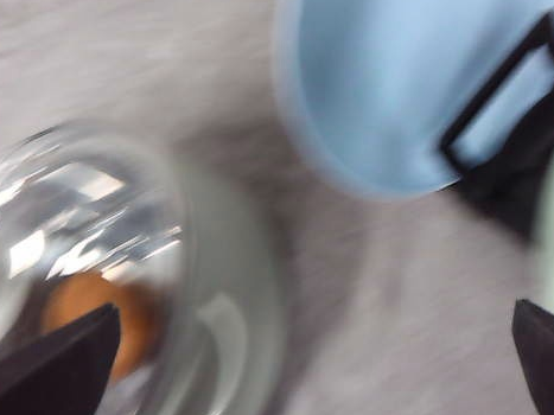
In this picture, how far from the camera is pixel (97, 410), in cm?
10.7 cm
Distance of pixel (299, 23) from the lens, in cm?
27.0 cm
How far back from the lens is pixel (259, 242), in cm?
41.1 cm
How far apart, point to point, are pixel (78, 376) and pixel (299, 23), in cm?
21.5 cm
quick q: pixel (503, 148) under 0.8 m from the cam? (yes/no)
yes
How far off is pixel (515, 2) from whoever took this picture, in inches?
12.4 in
